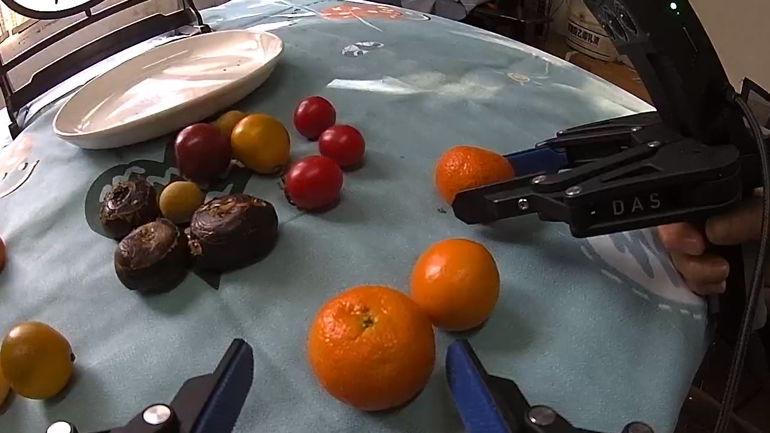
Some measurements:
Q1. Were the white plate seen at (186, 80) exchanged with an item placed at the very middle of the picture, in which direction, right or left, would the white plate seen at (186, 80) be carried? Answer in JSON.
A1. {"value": "right"}

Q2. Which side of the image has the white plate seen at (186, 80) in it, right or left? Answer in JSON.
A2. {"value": "left"}

